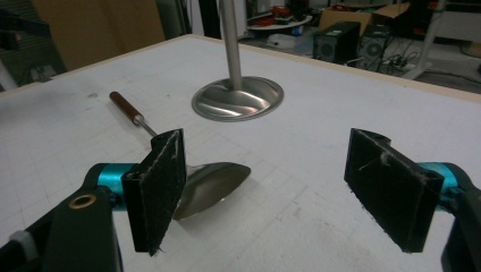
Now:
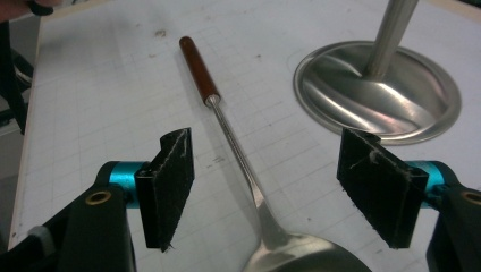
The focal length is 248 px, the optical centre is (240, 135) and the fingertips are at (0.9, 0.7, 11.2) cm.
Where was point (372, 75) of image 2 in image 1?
[234, 88]
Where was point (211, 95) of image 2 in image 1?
[137, 115]
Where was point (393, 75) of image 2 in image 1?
[245, 86]
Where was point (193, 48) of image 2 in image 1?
[120, 97]
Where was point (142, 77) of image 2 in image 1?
[82, 121]
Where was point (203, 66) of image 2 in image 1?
[130, 105]
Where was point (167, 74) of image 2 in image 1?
[102, 116]
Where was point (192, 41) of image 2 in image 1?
[119, 94]
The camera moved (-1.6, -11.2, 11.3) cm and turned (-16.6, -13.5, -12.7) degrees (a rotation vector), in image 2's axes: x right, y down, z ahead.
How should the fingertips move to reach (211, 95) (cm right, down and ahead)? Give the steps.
Same point in image 1: (137, 115)
Lens distortion: small
Without the rotation = (137, 115) rotated by (16.6, 13.5, 12.7) degrees = (210, 26)
Shift in y = 26 - 95 = -69 px
Pixels from centre = 26 - 135 = -109 px
Depth = (focal length * move down - pixels from centre * move ahead) / shift = (248 * (-11.2) - (-109) * 11.3) / (-69) = (-2777.6 - (-1231.7)) / (-69) = -1545.9 / (-69) = 22.4 cm
Right of the camera = (x - centre x) * depth / focal length = (211 - 240) * 22.4 / 248 = -2.6 cm
Down from the camera = (y - centre y) * depth / focal length = (95 - 135) * 22.4 / 248 = -3.6 cm
Offset = (right, down, depth) - fingertips = (-2.6, -3.6, 22.4) - (0.9, 0.7, 11.2) = (-3.5, -4.3, 11.2) cm
Would the fingertips close on that exact spot? no
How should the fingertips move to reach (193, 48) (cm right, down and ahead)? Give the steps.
Same point in image 1: (120, 97)
Lens distortion: small
Without the rotation = (120, 97) rotated by (16.6, 13.5, 12.7) degrees = (197, 4)
Shift in y = 4 - 48 = -44 px
Pixels from centre = 4 - 135 = -131 px
Depth = (focal length * move down - pixels from centre * move ahead) / shift = (248 * (-11.2) - (-131) * 11.3) / (-44) = (-2777.6 - (-1480.3)) / (-44) = -1297.3 / (-44) = 29.5 cm
Right of the camera: about -5.6 cm
Down from the camera: about -10.5 cm
Offset = (right, down, depth) - fingertips = (-5.6, -10.5, 29.5) - (0.9, 0.7, 11.2) = (-6.5, -11.2, 18.3) cm
Would the fingertips close on that exact spot? no
